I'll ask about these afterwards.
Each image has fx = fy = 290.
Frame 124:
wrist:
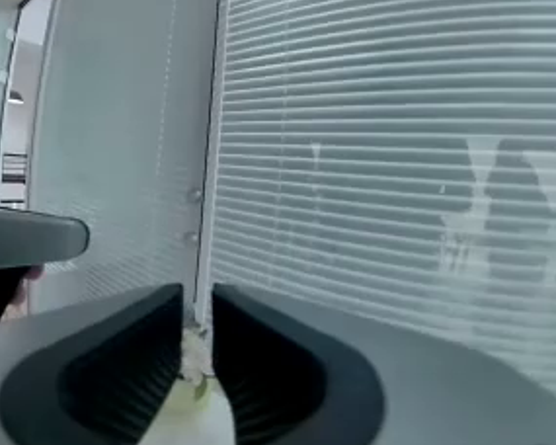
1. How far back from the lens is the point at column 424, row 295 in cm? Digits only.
47.9
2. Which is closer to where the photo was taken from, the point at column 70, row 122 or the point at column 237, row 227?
point at column 237, row 227
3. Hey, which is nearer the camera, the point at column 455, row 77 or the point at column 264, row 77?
point at column 455, row 77
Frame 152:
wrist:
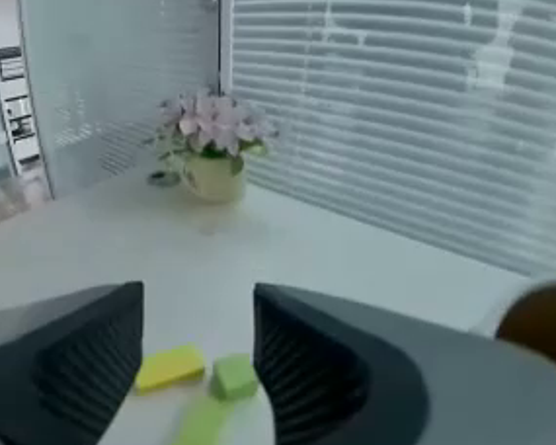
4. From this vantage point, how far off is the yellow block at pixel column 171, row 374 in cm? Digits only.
25.5
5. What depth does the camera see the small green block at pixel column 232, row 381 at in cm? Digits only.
24.9
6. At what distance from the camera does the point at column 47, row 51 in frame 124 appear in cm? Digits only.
97.6
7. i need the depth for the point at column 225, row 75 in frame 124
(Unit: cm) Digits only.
57.4
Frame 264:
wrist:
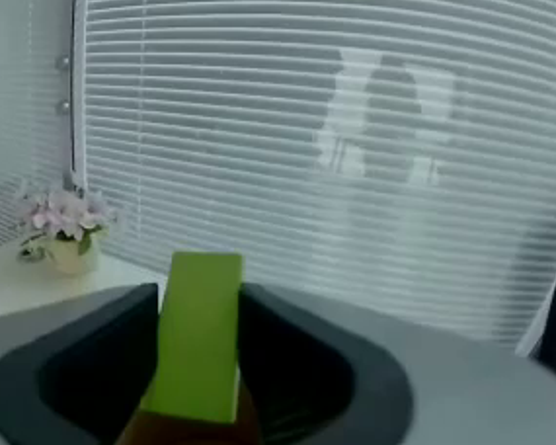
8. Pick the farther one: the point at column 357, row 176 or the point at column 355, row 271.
point at column 355, row 271
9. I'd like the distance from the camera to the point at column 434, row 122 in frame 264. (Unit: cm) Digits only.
45.9
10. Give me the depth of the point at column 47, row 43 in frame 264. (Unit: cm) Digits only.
44.2
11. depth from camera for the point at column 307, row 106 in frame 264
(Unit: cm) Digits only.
46.8
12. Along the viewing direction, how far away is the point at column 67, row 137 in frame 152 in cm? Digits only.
93.9
